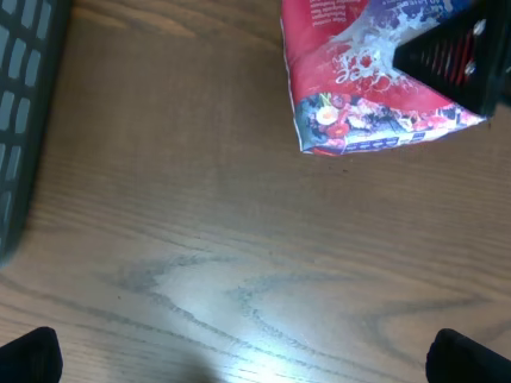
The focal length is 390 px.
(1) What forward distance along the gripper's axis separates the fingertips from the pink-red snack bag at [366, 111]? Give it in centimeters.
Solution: 20.5 cm
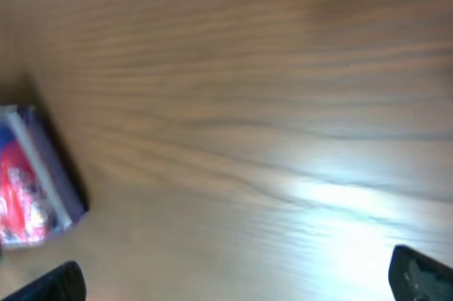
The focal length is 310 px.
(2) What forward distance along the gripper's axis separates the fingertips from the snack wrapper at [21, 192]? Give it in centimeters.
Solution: 16.2 cm
